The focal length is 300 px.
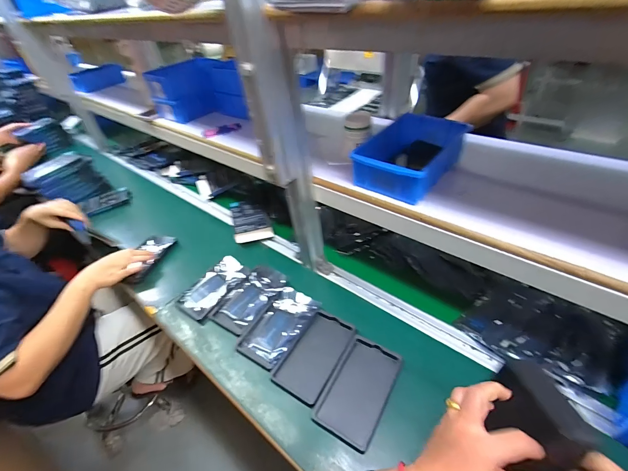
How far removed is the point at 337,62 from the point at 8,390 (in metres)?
2.511

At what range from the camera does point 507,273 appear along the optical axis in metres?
0.417

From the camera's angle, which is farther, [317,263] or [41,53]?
[41,53]

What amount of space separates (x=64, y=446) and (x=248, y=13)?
142.3 centimetres

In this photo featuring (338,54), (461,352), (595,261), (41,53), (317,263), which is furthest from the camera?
(338,54)

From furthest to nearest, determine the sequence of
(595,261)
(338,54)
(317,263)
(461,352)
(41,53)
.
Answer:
1. (338,54)
2. (41,53)
3. (317,263)
4. (461,352)
5. (595,261)

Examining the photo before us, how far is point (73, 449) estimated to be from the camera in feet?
3.436

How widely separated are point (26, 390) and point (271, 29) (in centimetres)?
80.4

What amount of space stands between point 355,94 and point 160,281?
1259 millimetres

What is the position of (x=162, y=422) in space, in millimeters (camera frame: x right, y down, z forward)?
(-570, 707, 1142)

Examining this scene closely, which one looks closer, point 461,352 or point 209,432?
point 461,352

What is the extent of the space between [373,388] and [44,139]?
1.684 meters

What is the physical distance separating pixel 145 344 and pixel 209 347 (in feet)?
1.475

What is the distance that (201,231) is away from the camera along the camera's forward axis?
0.961 m

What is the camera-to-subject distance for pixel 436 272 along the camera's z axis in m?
0.656

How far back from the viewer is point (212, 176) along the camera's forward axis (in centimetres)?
97.2

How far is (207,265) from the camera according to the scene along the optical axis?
82.0cm

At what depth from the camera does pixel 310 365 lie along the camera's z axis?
1.755 ft

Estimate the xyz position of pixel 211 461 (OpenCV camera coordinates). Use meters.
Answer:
(-0.378, 0.835, 1.118)

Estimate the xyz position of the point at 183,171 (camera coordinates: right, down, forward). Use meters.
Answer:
(-0.444, -0.219, 1.030)

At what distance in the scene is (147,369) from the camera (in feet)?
3.526

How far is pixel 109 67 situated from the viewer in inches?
50.05

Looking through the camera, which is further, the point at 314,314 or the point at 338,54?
the point at 338,54
